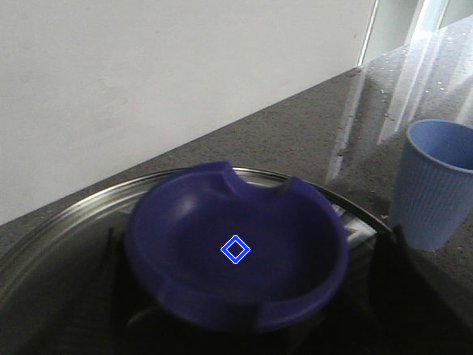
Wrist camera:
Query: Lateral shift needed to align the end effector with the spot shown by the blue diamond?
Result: Left by 0.7cm
